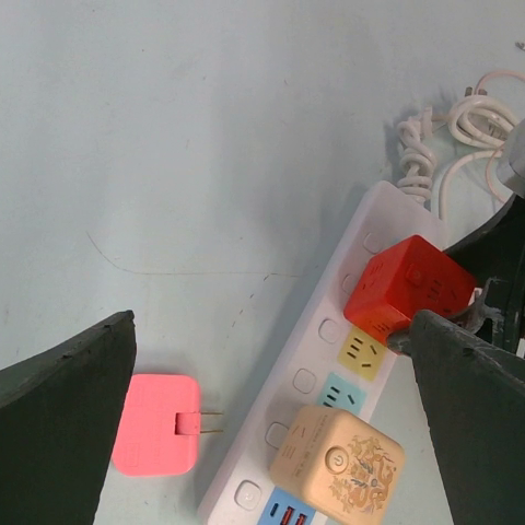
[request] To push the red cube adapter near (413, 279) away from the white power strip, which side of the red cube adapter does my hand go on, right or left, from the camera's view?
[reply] left
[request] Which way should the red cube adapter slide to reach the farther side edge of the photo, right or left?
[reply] left
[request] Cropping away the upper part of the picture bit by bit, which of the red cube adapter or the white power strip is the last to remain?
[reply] the white power strip
